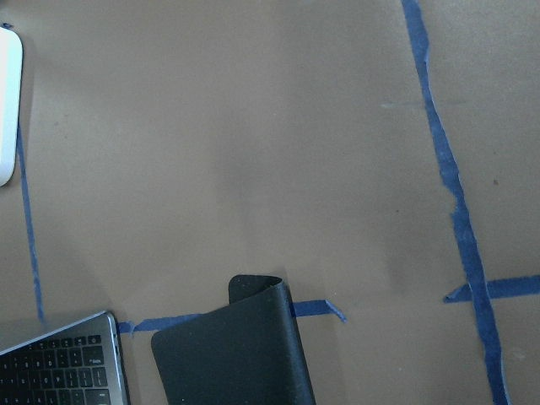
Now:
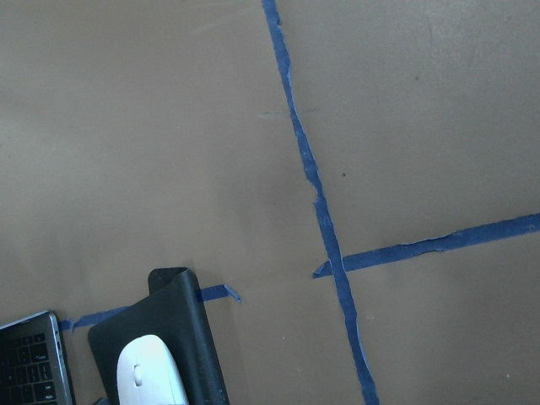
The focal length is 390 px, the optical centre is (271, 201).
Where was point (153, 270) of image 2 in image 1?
[236, 276]
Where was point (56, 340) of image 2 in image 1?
[114, 344]
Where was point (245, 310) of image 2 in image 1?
[352, 333]
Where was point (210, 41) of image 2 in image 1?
[321, 14]
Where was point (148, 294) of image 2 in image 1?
[227, 303]
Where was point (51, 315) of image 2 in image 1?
[110, 316]
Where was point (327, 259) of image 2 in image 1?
[466, 282]
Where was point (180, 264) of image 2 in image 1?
[268, 272]
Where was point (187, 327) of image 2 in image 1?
[281, 347]
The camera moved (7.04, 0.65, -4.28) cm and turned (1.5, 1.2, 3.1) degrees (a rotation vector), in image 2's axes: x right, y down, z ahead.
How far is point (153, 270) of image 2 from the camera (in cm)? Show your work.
Match in image 1: (236, 276)
Lens distortion: small
Corrected for the turn = (236, 276) rotated by (-1.5, -1.2, -3.1) degrees = (232, 289)
Shift in x = 232 - 153 = 79 px
Pixels from centre = 232 - 271 = -39 px
Depth = (focal length · move right - pixels from centre · move ahead) / shift = (390 · 7.04 - (-39) · (-4.28)) / 79 = (2745.6 - 166.92) / 79 = 2578.68 / 79 = 32.6 cm
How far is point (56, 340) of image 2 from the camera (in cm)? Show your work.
Match in image 1: (114, 344)
Lens distortion: small
Corrected for the turn = (114, 344) rotated by (-1.5, -1.2, -3.1) degrees = (111, 366)
Shift in x = 111 - 56 = 55 px
Pixels from centre = 111 - 271 = -160 px
Depth = (focal length · move right - pixels from centre · move ahead) / shift = (390 · 7.04 - (-160) · (-4.28)) / 55 = (2745.6 - 684.8) / 55 = 2060.8 / 55 = 37.5 cm
